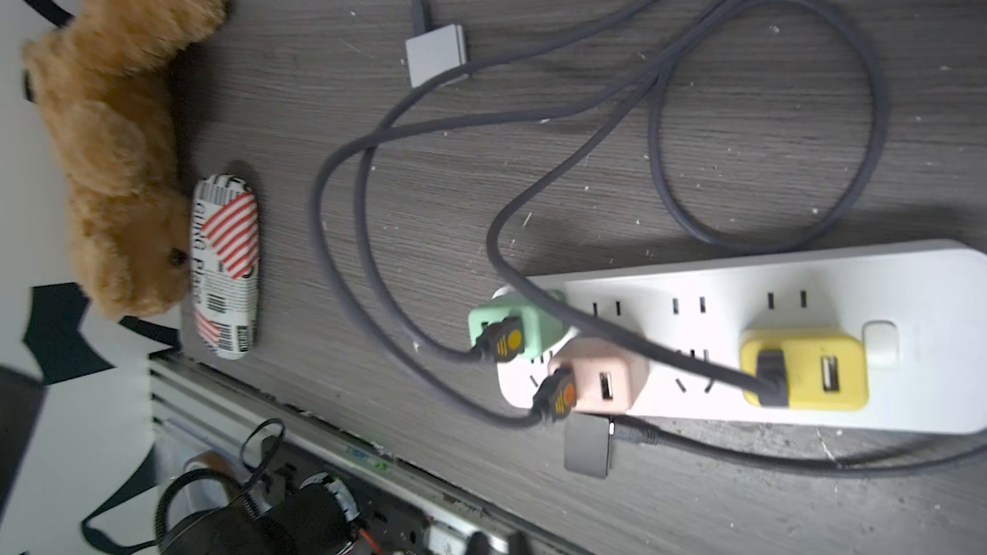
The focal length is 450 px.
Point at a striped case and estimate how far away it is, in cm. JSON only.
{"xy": [226, 263], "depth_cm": 39.9}
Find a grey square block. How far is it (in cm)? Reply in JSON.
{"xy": [436, 54], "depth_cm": 28.1}
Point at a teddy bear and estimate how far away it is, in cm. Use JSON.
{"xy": [119, 121], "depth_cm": 34.5}
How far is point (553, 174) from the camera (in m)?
0.27
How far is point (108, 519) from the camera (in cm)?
53.7
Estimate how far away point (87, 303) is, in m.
0.47
